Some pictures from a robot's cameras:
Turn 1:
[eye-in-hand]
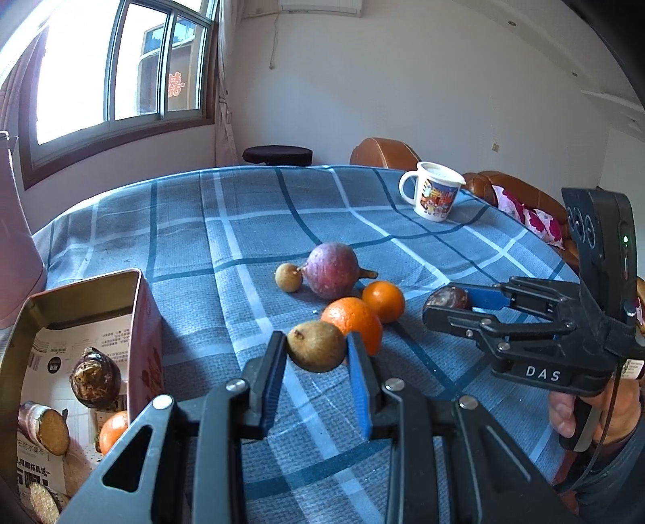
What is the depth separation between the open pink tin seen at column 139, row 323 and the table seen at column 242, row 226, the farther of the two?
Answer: 18.7 cm
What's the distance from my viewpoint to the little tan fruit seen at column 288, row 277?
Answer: 22.0 cm
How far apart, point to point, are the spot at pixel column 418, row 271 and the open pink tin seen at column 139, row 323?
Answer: 28.2 cm
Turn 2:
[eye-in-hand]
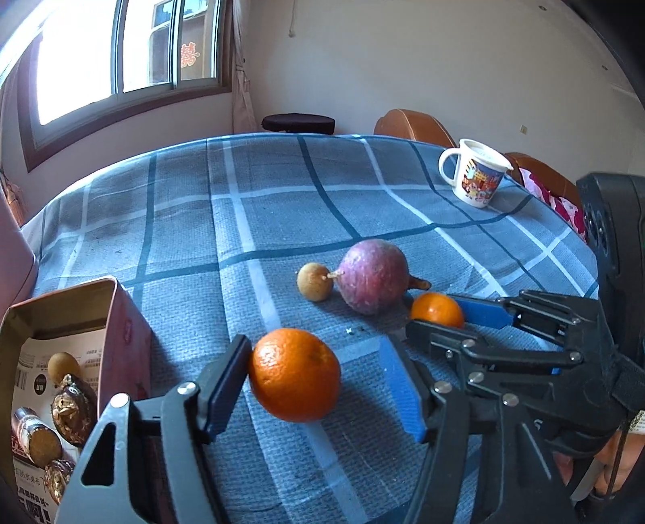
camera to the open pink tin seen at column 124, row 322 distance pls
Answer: 10.6 cm
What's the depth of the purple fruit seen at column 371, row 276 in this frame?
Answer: 14.0 cm
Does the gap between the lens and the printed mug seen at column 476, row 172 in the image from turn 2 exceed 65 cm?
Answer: no
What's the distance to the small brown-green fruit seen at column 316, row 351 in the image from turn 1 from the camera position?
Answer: 10.5 cm
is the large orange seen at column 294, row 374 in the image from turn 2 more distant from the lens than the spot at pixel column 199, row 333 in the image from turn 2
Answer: no
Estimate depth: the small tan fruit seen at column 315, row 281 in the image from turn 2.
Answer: 16.6 cm
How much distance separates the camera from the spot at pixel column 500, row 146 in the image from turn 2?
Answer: 178.7 cm
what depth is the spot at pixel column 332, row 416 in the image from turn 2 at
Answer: 11.8 cm
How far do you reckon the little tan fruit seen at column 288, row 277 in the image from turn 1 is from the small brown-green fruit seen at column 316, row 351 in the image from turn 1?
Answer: 12.1 cm
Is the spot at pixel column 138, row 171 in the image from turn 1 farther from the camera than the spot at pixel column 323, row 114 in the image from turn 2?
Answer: no
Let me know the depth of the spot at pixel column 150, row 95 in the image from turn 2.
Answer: 88.4 cm
